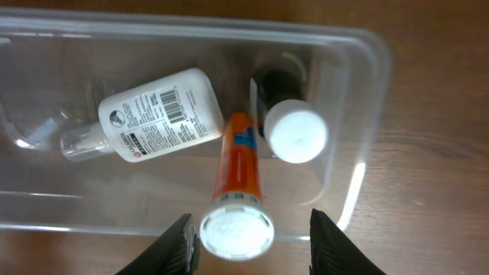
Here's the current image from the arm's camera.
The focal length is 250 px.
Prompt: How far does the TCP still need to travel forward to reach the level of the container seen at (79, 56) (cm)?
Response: Estimated 15.6 cm.

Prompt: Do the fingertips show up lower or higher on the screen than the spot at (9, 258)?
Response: The fingertips are higher in the image.

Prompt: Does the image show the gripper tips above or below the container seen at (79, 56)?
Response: In the image, the gripper tips are below the container seen at (79, 56).

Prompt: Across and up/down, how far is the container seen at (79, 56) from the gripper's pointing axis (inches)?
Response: It's 5.8 in to the left and 1.8 in up.

